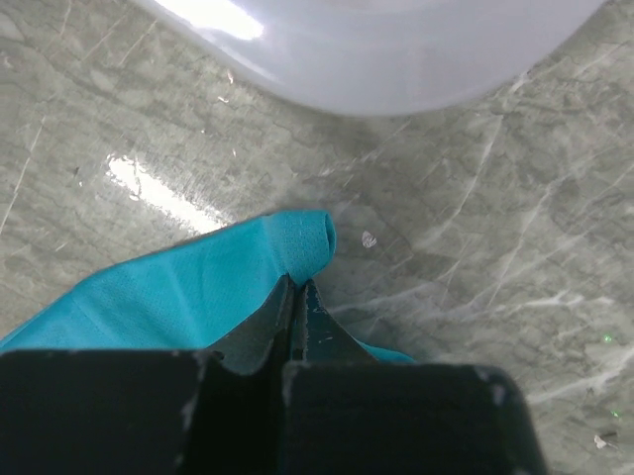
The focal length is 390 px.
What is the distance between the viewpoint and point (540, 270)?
17.8cm

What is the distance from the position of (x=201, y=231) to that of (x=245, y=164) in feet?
0.116

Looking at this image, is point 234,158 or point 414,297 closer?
point 234,158

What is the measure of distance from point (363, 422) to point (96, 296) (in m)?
0.178

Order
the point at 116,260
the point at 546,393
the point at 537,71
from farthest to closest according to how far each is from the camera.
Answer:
the point at 546,393, the point at 116,260, the point at 537,71

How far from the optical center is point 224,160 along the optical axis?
0.161 m

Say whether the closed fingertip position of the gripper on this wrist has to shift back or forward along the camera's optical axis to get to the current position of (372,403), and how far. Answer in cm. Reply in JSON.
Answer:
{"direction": "back", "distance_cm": 11.8}

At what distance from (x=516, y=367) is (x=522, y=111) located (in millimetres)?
124

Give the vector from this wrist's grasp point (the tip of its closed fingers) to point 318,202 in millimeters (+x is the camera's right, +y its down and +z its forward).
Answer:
(7, -34, 18)

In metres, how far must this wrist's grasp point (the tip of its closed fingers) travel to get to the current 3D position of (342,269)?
0.033

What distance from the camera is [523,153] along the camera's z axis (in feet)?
0.532

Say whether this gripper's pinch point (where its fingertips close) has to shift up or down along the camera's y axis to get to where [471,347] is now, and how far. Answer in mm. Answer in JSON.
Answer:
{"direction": "down", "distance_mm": 36}

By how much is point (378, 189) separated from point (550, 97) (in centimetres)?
7.8

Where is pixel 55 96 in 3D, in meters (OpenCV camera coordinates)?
(-0.103, -0.057, 0.153)

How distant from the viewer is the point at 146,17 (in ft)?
0.475

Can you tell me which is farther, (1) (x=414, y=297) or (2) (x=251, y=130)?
(1) (x=414, y=297)

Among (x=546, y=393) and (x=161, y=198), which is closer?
(x=161, y=198)

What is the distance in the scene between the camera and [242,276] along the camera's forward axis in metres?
0.171

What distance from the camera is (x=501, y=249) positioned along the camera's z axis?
17.5 centimetres

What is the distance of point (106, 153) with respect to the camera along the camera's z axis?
6.29 inches

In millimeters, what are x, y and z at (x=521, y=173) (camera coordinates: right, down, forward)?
(88, -28, 164)

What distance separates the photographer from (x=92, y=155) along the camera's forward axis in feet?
0.525

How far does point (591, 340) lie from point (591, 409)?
4.3cm

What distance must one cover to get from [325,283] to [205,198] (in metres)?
0.065

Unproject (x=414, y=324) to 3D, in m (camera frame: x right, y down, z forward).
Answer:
(0.048, 0.040, 0.186)

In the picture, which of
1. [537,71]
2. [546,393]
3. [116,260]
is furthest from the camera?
[546,393]

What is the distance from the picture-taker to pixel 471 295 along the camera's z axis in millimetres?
182
